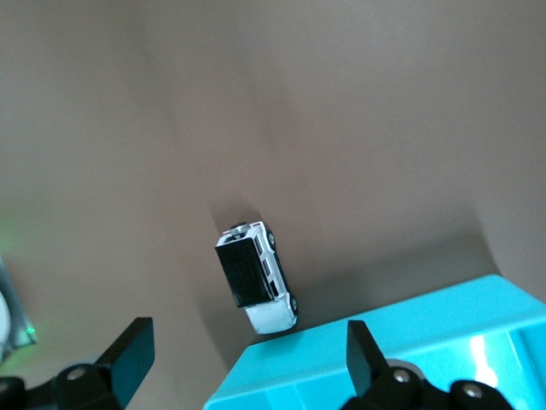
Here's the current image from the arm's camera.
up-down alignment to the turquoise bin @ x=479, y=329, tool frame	down 4.5 cm
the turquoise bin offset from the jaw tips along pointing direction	8.2 cm
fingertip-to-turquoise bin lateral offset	right 16.9 cm
